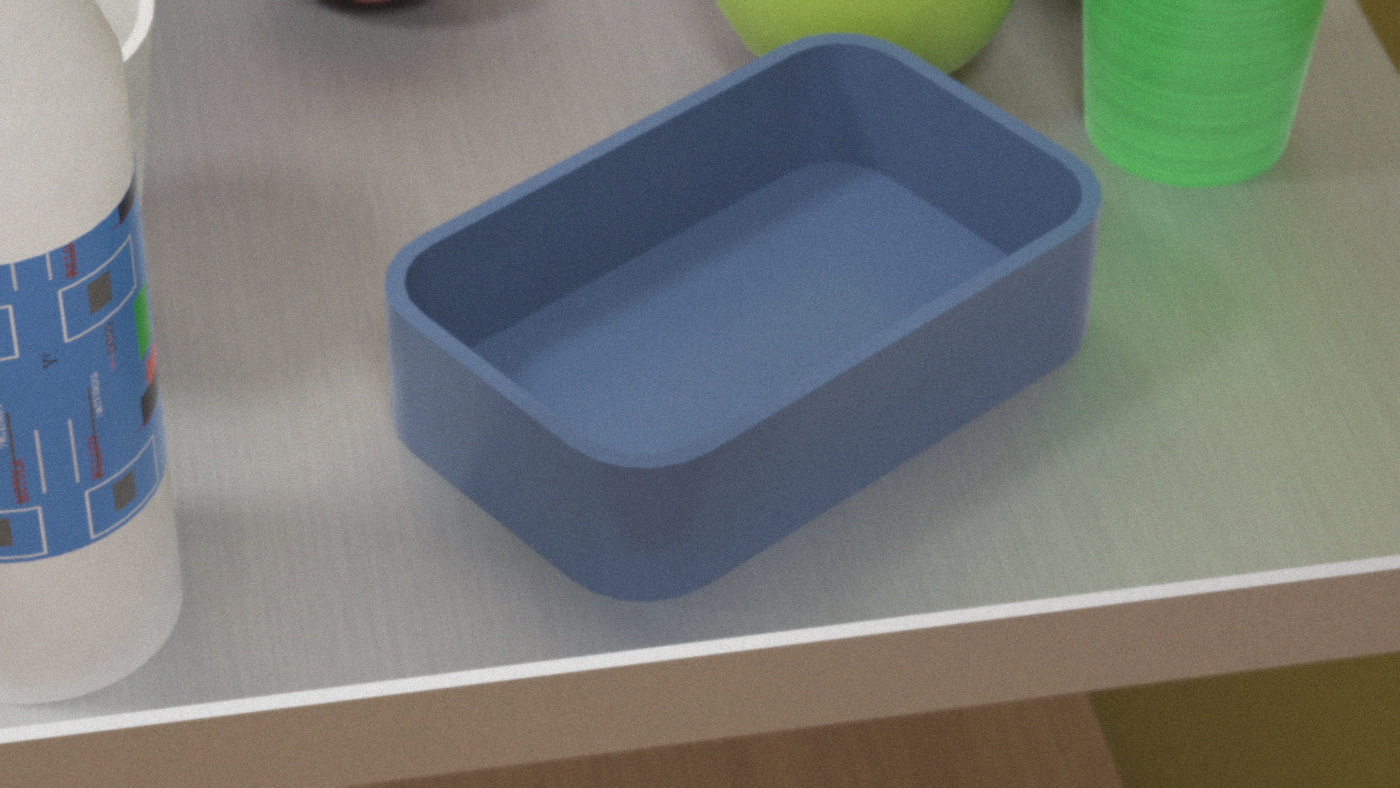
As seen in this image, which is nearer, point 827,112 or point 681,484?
point 681,484

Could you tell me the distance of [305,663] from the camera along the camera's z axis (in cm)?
74.7

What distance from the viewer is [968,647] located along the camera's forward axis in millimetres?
768

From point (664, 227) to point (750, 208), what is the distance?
0.082ft

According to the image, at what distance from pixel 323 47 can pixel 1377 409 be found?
11.22 inches

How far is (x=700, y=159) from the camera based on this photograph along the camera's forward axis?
845 mm

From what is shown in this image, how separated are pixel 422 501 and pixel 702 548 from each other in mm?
68

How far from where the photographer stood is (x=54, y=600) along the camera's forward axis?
72.0 cm

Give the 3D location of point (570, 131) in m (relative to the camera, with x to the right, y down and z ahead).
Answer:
(-0.032, -0.065, 0.889)

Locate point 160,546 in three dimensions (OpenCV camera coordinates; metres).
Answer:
(-0.111, 0.031, 0.737)

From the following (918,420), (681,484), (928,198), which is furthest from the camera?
(928,198)

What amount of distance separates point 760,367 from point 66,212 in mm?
203

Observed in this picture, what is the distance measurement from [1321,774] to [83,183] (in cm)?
99.6

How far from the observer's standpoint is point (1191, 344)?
83.0 cm

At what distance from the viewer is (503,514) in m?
0.78

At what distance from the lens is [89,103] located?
0.66 meters

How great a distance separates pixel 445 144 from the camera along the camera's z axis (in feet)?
2.90

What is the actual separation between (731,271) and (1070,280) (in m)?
0.08

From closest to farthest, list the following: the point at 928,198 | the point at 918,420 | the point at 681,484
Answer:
1. the point at 681,484
2. the point at 918,420
3. the point at 928,198

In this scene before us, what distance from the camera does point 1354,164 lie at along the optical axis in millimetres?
883

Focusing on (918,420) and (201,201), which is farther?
(201,201)

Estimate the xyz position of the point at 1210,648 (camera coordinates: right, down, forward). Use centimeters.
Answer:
(11.2, 5.6, 78.2)
